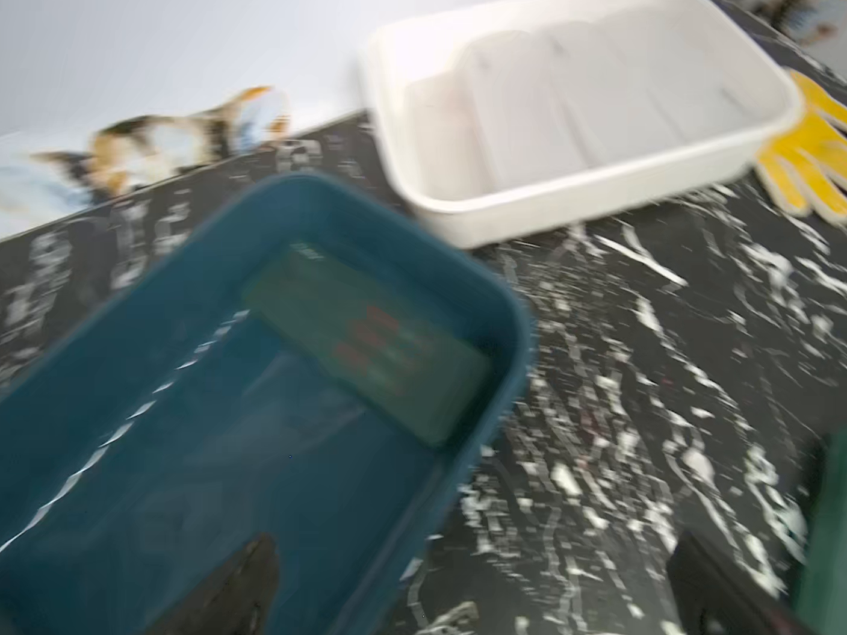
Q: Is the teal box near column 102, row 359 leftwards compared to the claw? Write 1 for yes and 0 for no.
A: 1
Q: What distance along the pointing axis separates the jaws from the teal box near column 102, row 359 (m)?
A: 0.171 metres
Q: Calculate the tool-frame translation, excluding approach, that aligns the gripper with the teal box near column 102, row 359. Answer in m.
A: left by 0.254 metres, down by 0.055 metres
